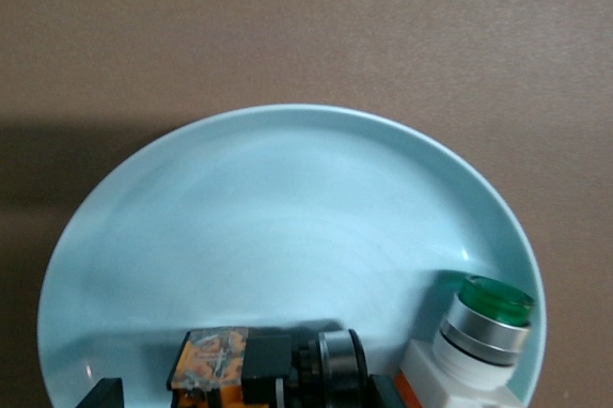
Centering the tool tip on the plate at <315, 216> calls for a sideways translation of 25 millimeters right.
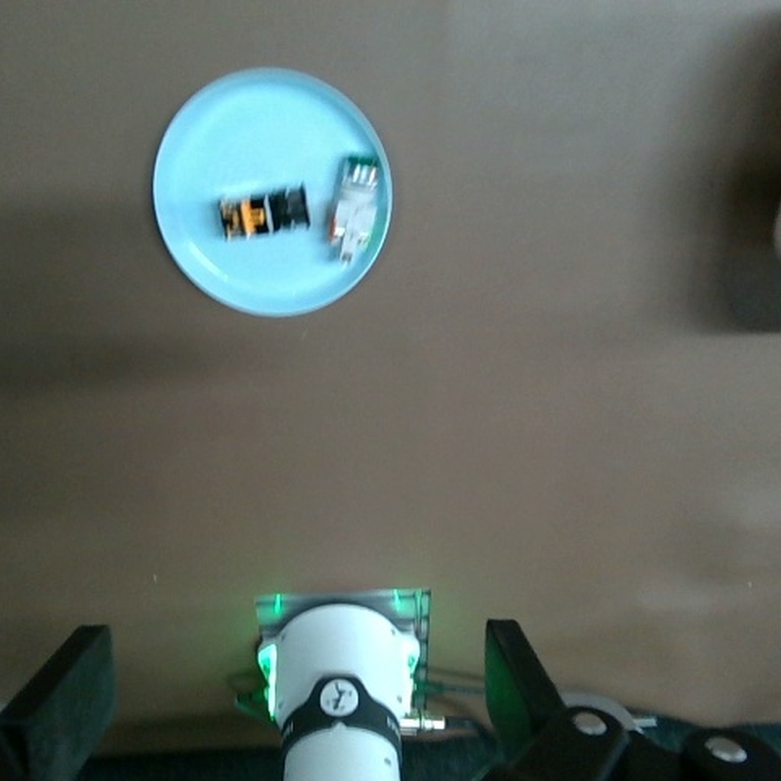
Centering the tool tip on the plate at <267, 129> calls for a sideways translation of 49 millimeters left.
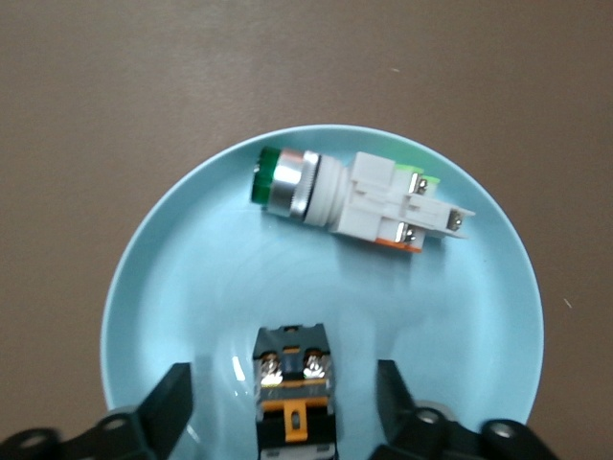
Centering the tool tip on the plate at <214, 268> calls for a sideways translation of 32 millimeters left.
